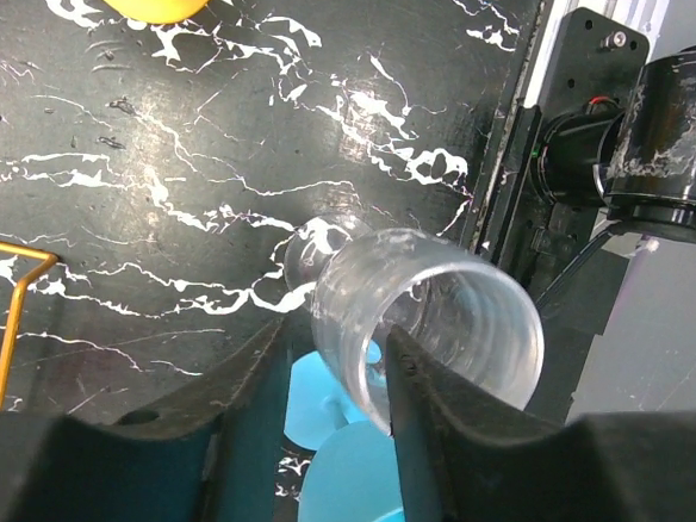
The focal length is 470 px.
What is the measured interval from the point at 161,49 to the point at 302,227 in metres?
0.129

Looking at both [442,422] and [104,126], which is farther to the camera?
[104,126]

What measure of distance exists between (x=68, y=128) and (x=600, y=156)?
0.991ft

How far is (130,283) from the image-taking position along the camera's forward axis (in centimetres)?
27.6

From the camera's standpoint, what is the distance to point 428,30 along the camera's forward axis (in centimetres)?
30.0

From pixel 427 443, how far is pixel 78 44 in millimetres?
280

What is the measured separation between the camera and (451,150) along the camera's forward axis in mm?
316

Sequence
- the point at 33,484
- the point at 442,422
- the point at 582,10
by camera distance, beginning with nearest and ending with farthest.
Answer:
the point at 33,484 < the point at 442,422 < the point at 582,10

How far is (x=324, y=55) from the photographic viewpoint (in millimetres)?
286

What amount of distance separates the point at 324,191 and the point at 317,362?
0.113m

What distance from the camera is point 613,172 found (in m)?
0.238

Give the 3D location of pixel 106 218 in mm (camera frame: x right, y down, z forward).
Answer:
(-140, -24, 267)

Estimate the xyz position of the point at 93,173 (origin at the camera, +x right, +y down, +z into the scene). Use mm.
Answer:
(-144, -50, 262)

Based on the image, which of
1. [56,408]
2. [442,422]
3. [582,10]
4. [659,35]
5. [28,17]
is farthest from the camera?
[659,35]

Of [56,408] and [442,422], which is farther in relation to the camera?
[56,408]

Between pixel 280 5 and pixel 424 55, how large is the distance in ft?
0.310

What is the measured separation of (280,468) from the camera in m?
0.318

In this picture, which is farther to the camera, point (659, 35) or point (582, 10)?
point (659, 35)

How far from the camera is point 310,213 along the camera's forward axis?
298 mm

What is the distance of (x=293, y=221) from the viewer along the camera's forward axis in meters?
0.296

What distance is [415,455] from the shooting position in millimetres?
85

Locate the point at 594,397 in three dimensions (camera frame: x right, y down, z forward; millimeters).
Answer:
(201, 112, 379)

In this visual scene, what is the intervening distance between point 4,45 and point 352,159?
0.649 feet
